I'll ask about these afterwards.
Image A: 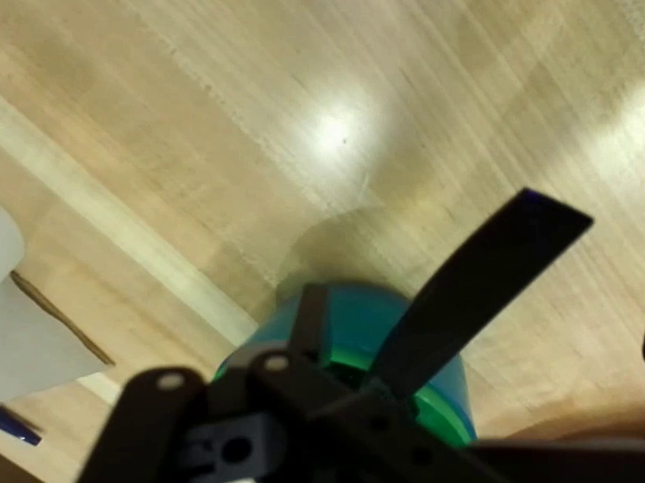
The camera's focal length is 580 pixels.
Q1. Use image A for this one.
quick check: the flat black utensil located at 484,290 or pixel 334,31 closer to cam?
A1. The flat black utensil located at 484,290 is nearer the lens.

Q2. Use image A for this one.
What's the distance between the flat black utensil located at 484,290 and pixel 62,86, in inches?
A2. Roughly 7.8 inches in a straight line.

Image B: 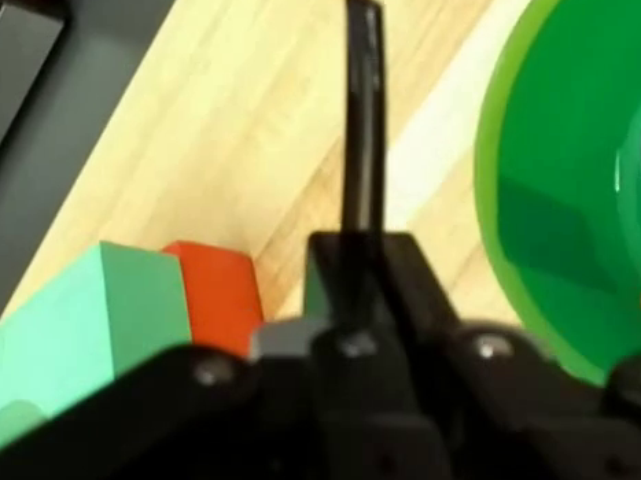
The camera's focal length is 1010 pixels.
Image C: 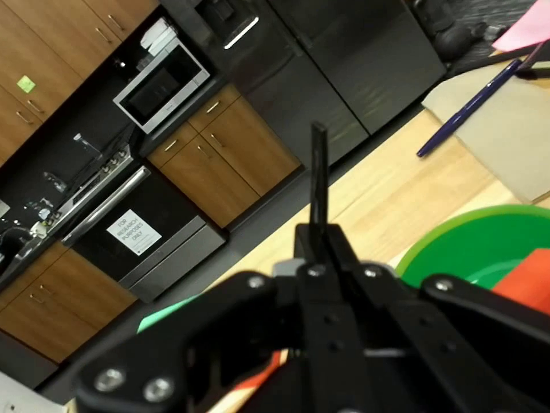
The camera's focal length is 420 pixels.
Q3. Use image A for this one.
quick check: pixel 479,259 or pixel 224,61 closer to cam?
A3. Pixel 479,259 is the nearer one.

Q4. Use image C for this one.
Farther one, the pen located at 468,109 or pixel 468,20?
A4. I think pixel 468,20.

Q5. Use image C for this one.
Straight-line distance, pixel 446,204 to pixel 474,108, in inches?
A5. Around 5.1 inches.

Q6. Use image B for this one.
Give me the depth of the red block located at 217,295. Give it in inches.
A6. Somewhere near 15.0 inches.

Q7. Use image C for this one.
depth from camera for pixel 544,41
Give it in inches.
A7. I'd estimate 17.6 inches.

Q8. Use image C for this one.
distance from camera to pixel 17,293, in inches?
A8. Estimated at 113.4 inches.

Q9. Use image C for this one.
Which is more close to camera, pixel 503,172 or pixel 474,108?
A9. That's pixel 503,172.

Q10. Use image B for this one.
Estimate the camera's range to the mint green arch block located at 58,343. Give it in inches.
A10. Estimated at 14.1 inches.

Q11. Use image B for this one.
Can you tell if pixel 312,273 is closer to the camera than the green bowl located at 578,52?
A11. Yes

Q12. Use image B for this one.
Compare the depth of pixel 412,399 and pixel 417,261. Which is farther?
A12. Pixel 417,261 is further away.

